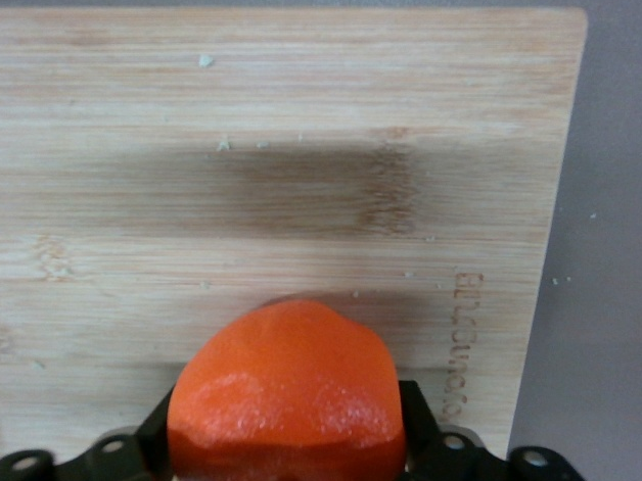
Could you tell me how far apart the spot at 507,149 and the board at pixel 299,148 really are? About 6.7 cm
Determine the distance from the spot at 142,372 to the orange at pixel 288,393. About 8.6 cm
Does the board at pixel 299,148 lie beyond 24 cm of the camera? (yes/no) No
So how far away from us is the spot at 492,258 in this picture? About 13.9 cm
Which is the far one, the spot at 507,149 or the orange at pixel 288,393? The spot at 507,149
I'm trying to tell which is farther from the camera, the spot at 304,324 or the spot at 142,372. The spot at 142,372
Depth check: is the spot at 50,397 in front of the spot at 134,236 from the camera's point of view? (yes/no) No
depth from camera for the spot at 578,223 About 14.8 cm
